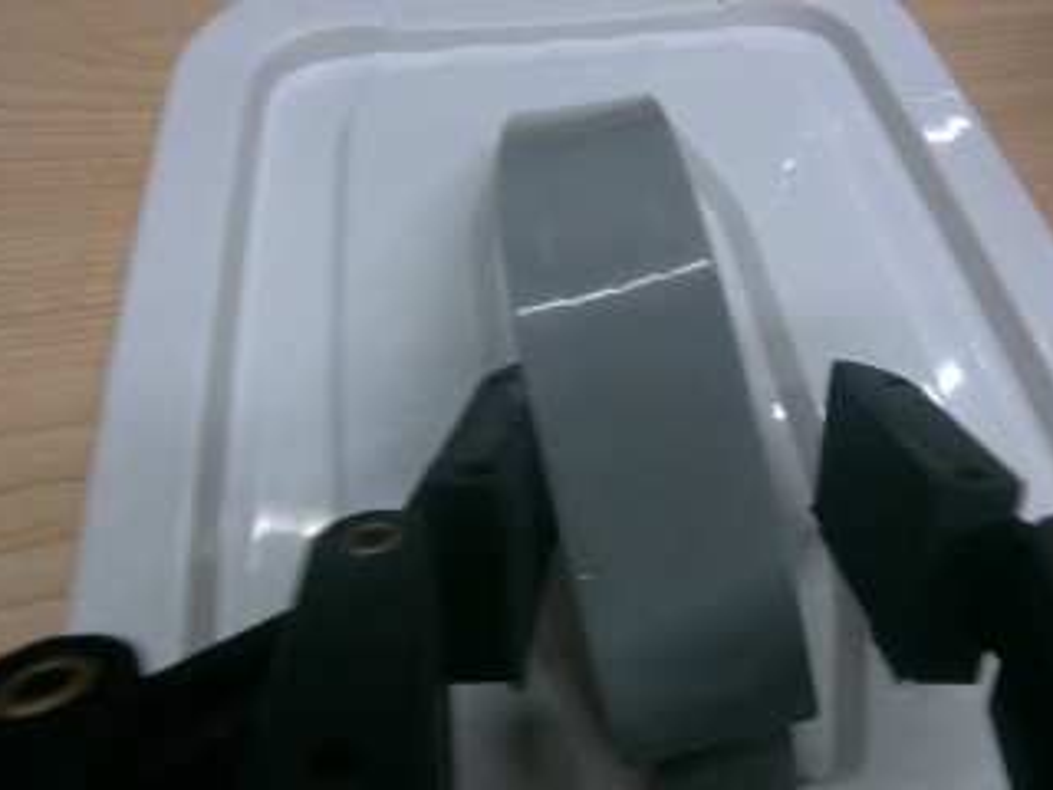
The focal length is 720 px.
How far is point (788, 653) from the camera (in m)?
0.085
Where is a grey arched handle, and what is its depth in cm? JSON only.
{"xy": [636, 380], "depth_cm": 8.4}
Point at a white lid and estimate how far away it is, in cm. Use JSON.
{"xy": [258, 330], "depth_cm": 13.0}
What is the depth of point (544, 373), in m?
0.084
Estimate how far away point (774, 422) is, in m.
0.128
